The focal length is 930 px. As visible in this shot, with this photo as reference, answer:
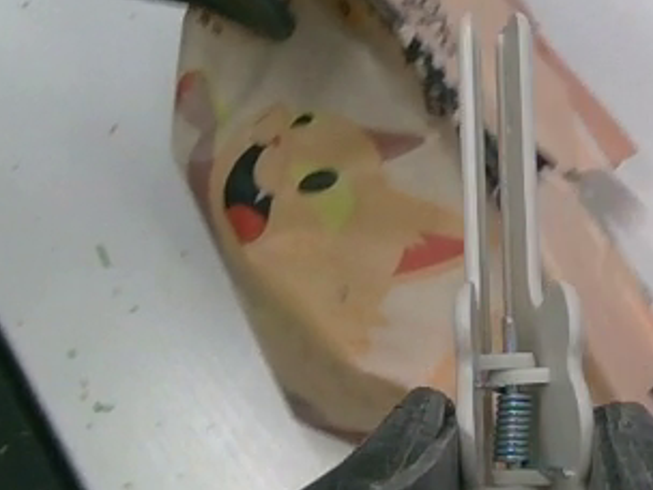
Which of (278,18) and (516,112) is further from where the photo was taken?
(278,18)

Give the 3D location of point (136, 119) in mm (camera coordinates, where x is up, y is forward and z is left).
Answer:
(57, 463, 84)

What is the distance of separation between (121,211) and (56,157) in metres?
0.045

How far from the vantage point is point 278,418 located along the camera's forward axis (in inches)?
15.33

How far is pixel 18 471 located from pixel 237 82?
0.198 metres

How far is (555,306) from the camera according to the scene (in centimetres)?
15.2

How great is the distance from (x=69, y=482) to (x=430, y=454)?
1.069 ft

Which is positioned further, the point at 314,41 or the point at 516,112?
the point at 314,41

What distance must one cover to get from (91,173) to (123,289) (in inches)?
2.41

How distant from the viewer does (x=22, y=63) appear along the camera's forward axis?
494mm

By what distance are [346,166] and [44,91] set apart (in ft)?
0.790

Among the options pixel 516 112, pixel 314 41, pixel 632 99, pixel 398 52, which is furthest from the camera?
pixel 632 99

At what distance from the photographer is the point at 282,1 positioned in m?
0.315

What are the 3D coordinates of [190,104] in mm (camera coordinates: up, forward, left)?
(45, 323, 42)

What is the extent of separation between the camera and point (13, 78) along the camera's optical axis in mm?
492

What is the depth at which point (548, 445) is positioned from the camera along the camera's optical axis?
0.146 meters

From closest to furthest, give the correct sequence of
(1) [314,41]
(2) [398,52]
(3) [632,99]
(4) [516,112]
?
(4) [516,112] → (2) [398,52] → (1) [314,41] → (3) [632,99]

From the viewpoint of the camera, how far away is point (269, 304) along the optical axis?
304mm

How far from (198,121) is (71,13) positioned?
8.05 inches

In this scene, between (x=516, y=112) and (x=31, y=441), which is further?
(x=31, y=441)

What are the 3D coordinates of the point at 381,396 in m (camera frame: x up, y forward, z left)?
(-0.046, 0.283, -0.017)

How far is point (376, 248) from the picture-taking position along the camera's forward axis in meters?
0.288

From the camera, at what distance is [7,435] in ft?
1.381
